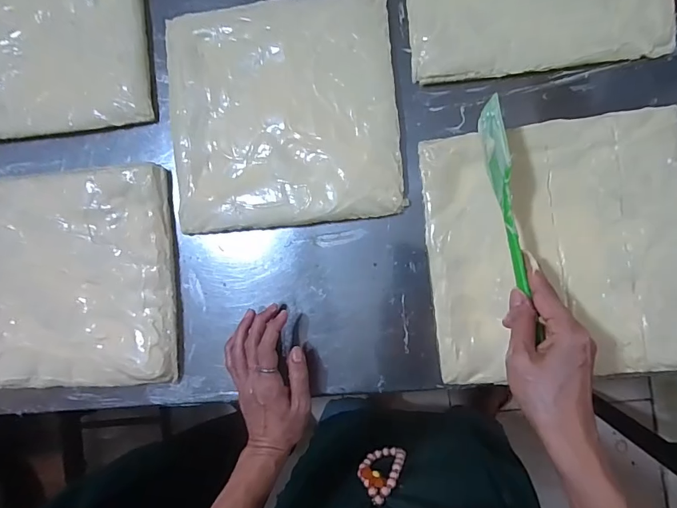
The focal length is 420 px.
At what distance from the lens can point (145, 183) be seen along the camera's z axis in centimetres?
47.7

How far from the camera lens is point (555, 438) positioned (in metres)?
0.309

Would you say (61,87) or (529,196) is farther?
(61,87)

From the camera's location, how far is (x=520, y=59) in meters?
0.426

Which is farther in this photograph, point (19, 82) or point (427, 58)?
point (19, 82)

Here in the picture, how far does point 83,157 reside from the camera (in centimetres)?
50.9

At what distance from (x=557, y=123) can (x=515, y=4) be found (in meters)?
0.130

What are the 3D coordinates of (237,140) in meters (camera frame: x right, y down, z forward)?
(-0.111, -0.126, 0.470)

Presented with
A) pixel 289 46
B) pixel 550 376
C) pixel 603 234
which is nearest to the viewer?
pixel 550 376

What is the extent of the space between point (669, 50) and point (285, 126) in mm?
394

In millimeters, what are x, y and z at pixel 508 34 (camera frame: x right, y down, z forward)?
(174, -226, 427)

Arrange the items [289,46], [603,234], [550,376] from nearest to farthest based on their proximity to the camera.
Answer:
[550,376], [603,234], [289,46]

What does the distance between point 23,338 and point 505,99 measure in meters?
0.592

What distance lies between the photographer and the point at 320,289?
47.5 cm

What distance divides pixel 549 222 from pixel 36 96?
1.961 feet

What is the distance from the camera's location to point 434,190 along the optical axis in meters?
0.443

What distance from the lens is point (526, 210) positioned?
426 millimetres

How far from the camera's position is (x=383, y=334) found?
0.458m

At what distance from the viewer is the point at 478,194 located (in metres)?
0.428

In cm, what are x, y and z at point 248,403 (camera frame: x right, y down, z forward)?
(-9.3, 15.5, 44.6)

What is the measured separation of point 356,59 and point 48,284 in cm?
42.7

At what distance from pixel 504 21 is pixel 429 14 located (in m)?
0.077
